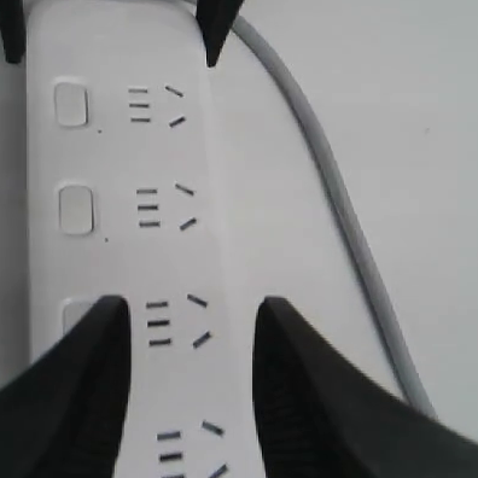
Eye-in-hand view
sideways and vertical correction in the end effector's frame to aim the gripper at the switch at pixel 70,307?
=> 38 mm to the left, then 26 mm down
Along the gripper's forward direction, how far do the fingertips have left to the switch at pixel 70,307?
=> 69 mm
